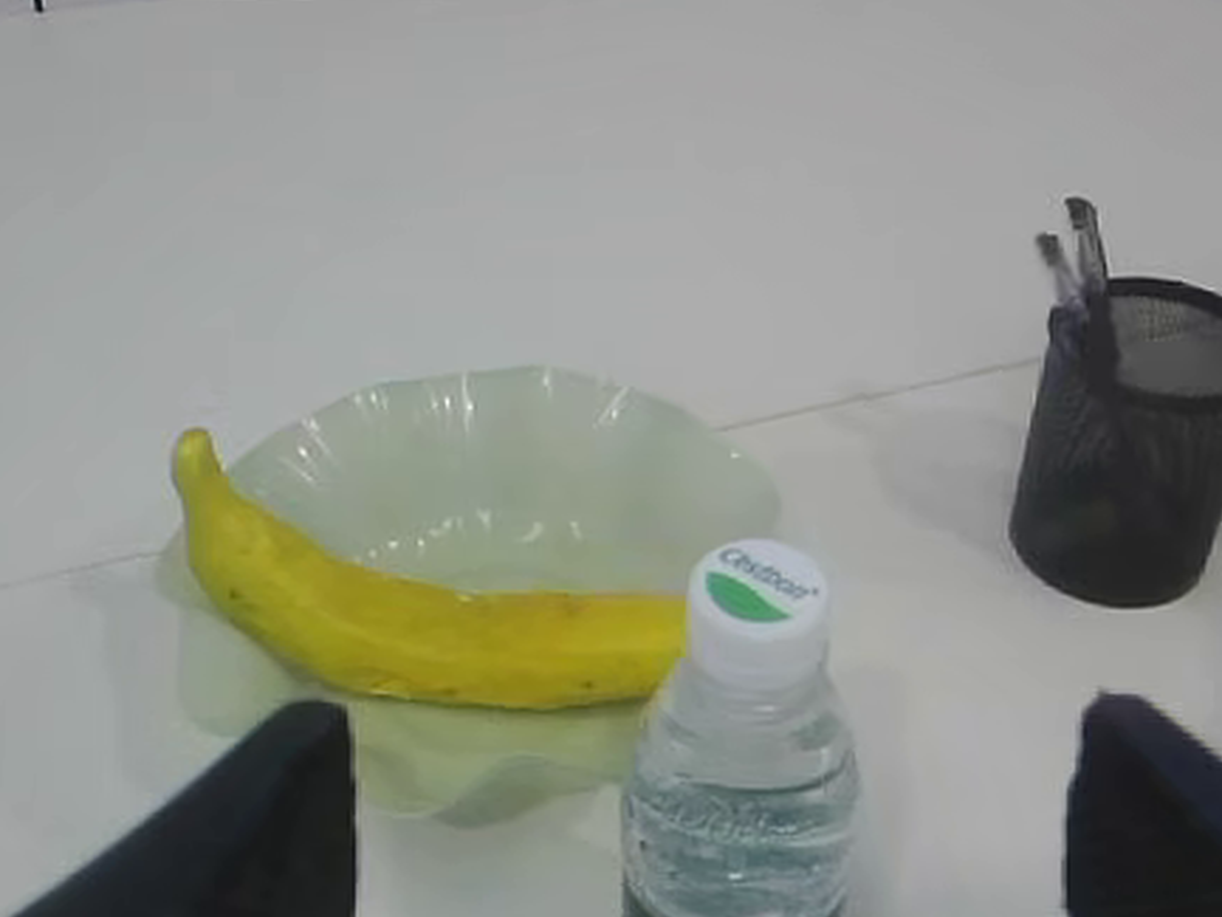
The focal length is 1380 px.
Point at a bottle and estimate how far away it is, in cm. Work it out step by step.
Pixel: (740, 847)
Edge pixels: (625, 788), (855, 813)
Size in pixels = sqrt((855 - 625)^2 + (813 - 788)^2) = 231 px
Real size: about 5.6 cm
Distance from the camera = focal length * real size / size in pixels = 1380 * 5.6 / 231 = 33.5 cm
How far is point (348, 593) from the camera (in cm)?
49.2
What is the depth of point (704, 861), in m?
0.331
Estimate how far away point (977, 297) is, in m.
0.741
